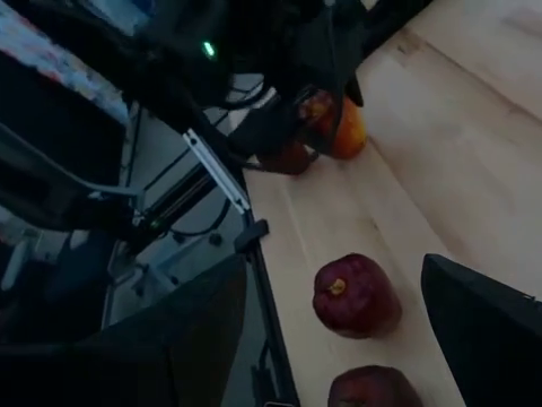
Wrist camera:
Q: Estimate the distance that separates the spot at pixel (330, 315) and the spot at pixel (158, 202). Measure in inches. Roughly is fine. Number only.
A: 20
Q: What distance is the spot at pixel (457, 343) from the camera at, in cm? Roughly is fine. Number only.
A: 8
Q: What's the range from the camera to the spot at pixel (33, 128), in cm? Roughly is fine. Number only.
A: 312
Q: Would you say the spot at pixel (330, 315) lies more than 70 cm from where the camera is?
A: No
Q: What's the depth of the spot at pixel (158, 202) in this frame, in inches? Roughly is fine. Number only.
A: 28
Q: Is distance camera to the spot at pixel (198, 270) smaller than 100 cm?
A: No
